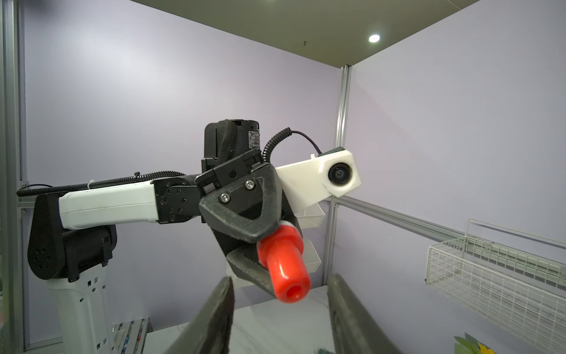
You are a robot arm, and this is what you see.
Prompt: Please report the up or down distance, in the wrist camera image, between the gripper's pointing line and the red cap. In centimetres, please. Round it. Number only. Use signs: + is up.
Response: 1

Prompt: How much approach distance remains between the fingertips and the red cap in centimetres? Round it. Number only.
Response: 1

